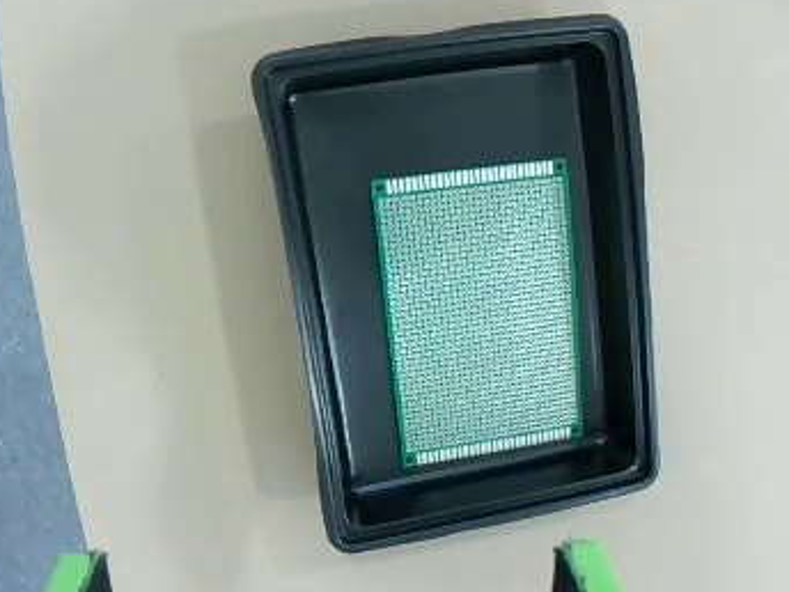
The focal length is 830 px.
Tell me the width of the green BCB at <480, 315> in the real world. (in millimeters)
Approximately 77 millimeters.
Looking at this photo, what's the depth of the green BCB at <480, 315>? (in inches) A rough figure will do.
Approximately 13 inches.
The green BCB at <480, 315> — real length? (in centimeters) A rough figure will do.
Approximately 12 centimeters.
